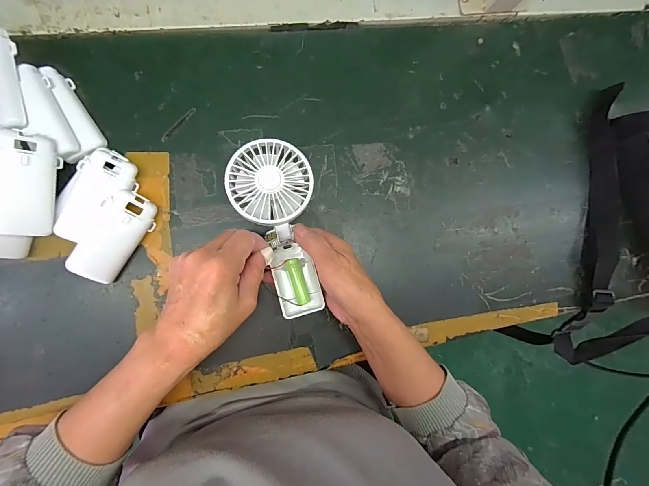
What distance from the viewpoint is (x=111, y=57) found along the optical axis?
341mm

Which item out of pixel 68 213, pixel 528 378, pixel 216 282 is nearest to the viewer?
pixel 216 282

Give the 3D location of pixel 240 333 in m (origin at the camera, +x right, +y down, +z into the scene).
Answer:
(-0.094, 0.101, 0.357)

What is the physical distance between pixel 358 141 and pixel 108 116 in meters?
0.276

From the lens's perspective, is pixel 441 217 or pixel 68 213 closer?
pixel 68 213

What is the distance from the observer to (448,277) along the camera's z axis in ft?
1.308

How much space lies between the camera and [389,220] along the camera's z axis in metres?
0.390

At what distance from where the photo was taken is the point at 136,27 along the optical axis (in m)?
0.342

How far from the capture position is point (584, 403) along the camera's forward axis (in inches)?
43.76

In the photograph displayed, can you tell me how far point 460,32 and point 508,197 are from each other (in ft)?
0.731

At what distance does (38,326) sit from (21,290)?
0.040 meters

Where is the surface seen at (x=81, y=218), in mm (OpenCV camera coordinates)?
(-237, -24, 312)

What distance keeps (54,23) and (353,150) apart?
13.32 inches

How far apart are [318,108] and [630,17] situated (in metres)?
0.475

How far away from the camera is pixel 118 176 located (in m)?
0.317

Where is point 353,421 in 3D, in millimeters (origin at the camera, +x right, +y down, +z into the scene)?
(26, 161, 288)

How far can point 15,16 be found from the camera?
1.058 ft

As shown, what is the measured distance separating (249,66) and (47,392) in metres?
0.406

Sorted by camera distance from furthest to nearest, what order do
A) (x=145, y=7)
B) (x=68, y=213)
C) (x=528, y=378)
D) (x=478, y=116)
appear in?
1. (x=528, y=378)
2. (x=478, y=116)
3. (x=145, y=7)
4. (x=68, y=213)

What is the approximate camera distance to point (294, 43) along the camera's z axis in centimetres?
37.7

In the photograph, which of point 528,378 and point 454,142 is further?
point 528,378

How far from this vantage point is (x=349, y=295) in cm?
29.3

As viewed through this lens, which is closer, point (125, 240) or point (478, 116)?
point (125, 240)
